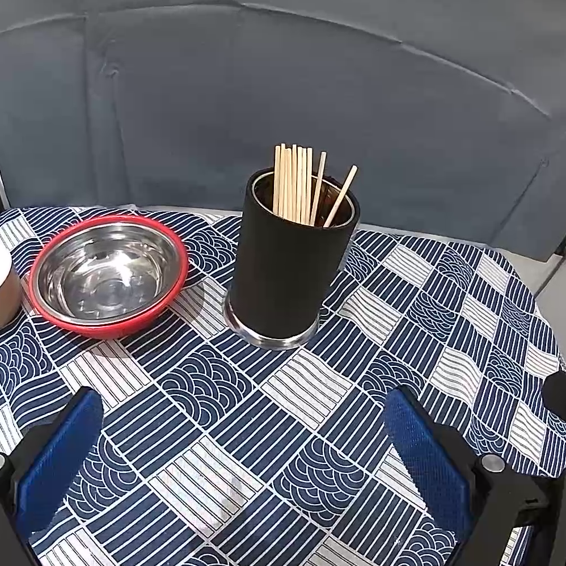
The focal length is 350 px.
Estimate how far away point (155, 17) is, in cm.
31.4
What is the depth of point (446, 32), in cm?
30.8
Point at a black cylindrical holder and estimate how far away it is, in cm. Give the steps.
Position in the image: (285, 266)
Endpoints: (237, 250), (337, 269)
Size in pixels = √((337 − 237)² + (269 − 250)²) = 102 px
Actual size ≈ 9.8 cm
Distance from the camera = focal length × actual size ÷ size in pixels = 350 × 9.8 ÷ 102 = 33.6 cm
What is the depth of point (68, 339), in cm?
35.6
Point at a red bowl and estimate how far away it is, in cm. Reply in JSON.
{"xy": [146, 317], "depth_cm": 32.0}
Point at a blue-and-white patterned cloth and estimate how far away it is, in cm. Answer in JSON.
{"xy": [244, 509], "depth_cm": 26.3}
